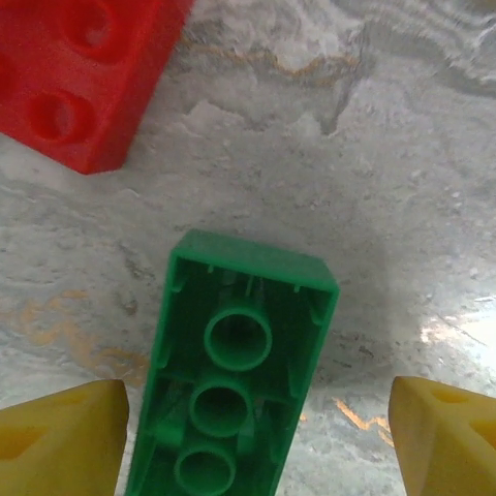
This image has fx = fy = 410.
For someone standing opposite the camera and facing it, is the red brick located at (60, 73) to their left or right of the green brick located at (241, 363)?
Right.
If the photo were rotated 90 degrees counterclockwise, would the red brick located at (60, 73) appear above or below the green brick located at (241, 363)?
Below.
